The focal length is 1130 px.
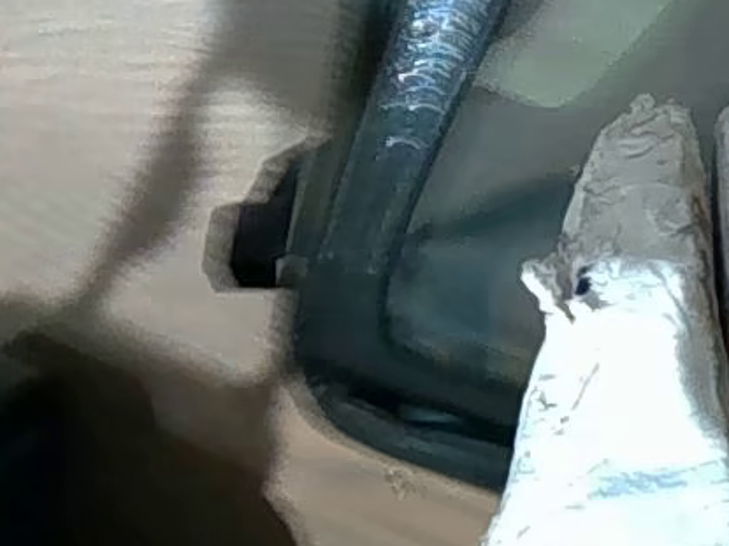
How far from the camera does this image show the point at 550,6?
36.0 cm

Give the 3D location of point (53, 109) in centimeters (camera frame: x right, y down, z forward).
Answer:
(-15.2, -8.4, 61.4)

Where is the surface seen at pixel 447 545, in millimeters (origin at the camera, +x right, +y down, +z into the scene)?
(46, 144, 612)

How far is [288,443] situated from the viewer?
62.2cm

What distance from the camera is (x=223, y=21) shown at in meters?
0.579

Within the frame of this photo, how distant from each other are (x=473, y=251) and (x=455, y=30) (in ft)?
0.240

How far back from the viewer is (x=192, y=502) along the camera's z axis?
2.117ft

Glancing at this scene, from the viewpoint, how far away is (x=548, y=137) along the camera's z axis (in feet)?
1.204

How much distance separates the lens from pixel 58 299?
63.8 cm

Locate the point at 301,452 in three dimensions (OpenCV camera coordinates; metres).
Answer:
(-0.029, 0.093, 0.622)

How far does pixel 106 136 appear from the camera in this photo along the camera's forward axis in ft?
2.000

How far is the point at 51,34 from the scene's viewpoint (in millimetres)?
605

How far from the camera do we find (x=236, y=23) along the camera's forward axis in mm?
578

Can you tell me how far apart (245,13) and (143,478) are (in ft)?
0.835
